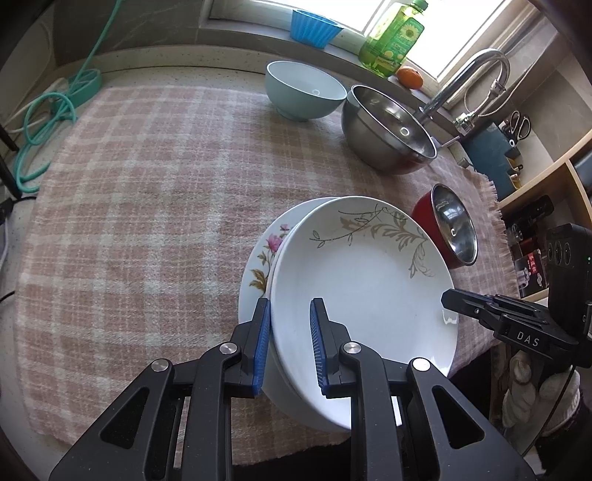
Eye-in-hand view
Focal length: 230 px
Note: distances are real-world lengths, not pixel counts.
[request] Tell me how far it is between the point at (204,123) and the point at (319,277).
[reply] 8 in.
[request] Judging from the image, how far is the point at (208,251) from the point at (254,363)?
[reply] 5 in.
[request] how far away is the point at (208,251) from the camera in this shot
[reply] 7 in.
